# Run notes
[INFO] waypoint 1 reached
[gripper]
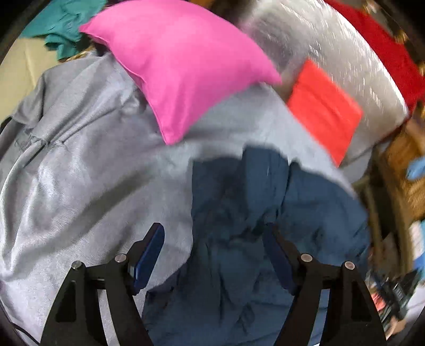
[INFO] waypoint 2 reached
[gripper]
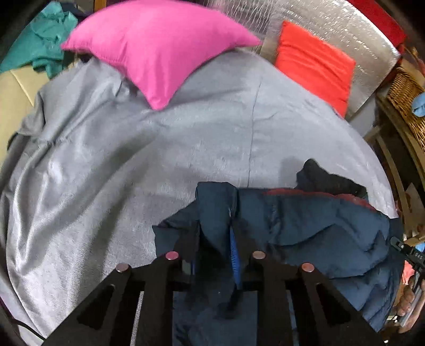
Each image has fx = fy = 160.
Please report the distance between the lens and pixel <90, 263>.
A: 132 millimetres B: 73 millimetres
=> A
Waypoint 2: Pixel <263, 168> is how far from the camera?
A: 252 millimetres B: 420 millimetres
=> A
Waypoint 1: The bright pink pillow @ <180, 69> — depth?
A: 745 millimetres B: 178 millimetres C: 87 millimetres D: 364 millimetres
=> B
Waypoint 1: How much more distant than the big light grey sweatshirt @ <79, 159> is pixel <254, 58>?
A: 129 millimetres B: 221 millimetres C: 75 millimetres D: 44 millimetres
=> C
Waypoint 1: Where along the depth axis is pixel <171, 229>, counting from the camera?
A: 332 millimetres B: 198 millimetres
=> B
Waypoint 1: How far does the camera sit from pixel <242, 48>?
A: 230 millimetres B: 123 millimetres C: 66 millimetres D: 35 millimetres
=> A
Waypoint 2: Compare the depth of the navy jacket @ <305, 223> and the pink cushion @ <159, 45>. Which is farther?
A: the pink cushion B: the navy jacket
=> A
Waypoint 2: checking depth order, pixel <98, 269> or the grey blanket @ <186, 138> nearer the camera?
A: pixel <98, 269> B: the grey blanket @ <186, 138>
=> A
